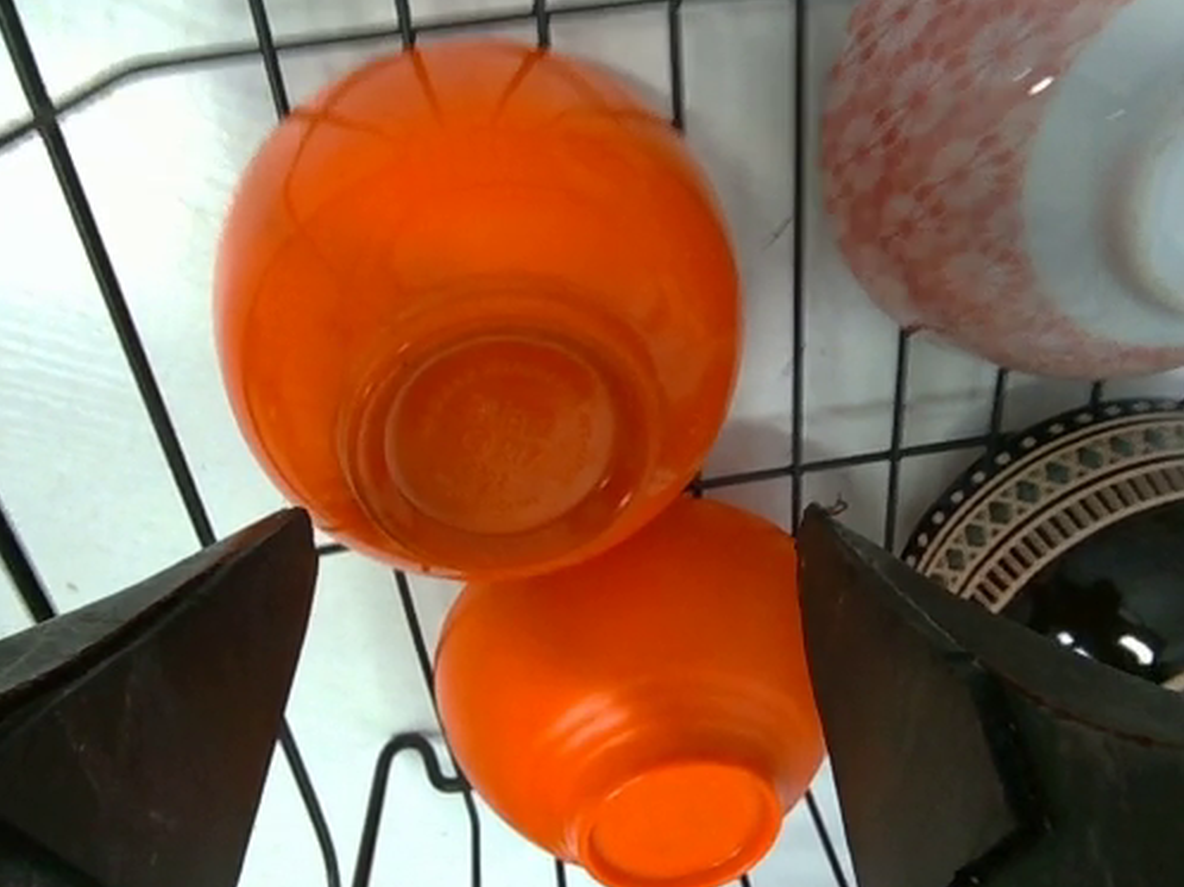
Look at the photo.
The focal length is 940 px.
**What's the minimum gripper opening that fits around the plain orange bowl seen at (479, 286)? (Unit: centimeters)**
9.3

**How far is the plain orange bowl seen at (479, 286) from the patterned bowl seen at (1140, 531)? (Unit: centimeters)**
16.6

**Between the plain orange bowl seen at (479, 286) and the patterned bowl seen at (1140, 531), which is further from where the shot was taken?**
patterned bowl

